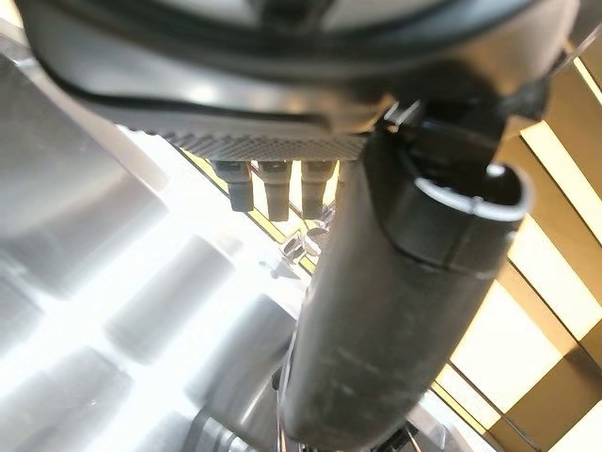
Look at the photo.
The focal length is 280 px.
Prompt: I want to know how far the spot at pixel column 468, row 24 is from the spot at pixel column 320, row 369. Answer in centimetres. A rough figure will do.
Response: 8 cm

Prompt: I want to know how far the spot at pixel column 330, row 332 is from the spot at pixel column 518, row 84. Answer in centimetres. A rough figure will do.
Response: 6 cm

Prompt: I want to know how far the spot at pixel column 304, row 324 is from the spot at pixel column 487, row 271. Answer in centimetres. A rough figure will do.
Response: 5 cm

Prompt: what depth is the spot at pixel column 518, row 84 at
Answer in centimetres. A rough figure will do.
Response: 5 cm

